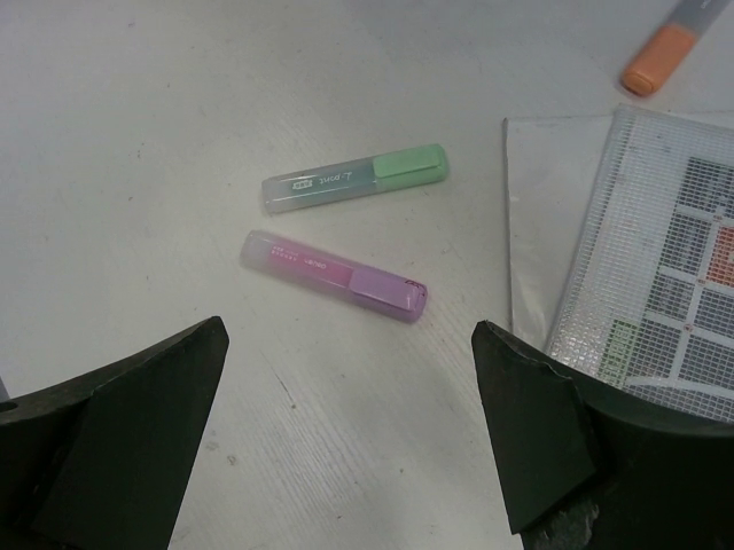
When swapping the green highlighter seen at (414,166) and the orange plastic highlighter seen at (661,56), which object travels toward the left of the frame: the green highlighter seen at (414,166) or the orange plastic highlighter seen at (661,56)?
1. the green highlighter 2. the orange plastic highlighter
Answer: 2. the orange plastic highlighter
Which way should a wrist camera swing, right or left, to re-center its view from the purple highlighter seen at (396,297) to the orange plastic highlighter seen at (661,56)?
1. right 2. left
Answer: 1. right
